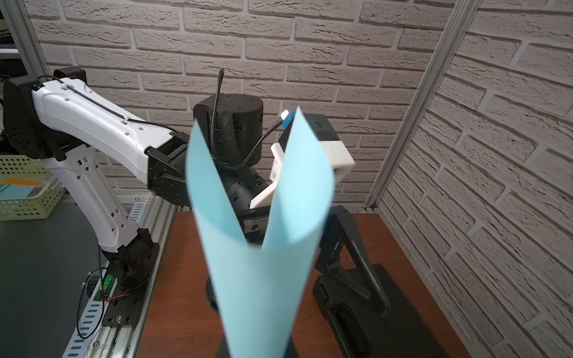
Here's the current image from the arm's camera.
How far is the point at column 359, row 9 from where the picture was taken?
58.5 cm
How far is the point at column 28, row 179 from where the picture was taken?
68.9 cm
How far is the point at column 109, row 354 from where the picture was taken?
42.0 cm
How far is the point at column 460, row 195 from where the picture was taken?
63.0 cm
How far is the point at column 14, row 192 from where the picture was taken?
64.1 cm
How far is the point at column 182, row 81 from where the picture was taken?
58.5 cm
